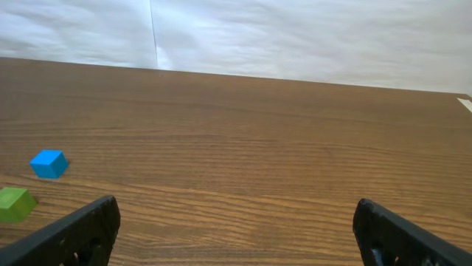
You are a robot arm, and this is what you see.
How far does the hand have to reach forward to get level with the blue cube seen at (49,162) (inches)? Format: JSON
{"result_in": 6.9}

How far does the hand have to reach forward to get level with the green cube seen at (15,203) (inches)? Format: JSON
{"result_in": 4.5}

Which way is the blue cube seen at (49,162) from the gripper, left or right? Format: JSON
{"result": "left"}

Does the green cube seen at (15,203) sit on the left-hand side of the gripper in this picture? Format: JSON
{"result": true}

